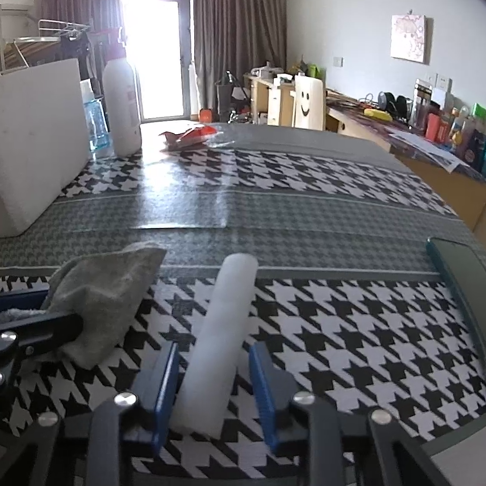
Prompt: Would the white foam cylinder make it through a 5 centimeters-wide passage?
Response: Yes

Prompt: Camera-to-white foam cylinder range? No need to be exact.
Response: About 10 centimeters

